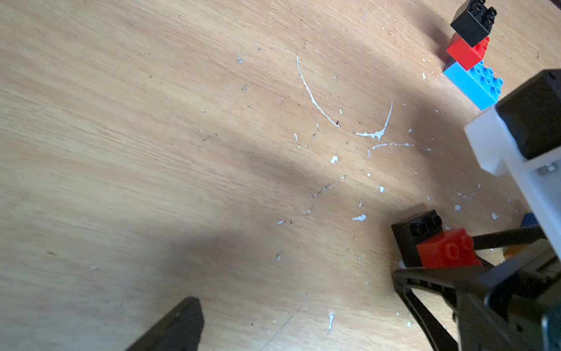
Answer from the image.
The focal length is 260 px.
front-most of the spot at pixel 452,253, the spot at pixel 292,9 = The spot at pixel 452,253
the spot at pixel 320,45 range from camera = 8.8 in
the spot at pixel 51,220 camera depth = 5.9 in
Distance (the spot at pixel 292,9, the spot at pixel 488,22) = 7.3 in
real distance the spot at pixel 445,50 to the spot at pixel 74,153 = 13.6 in
range to the spot at pixel 488,22 = 8.3 in
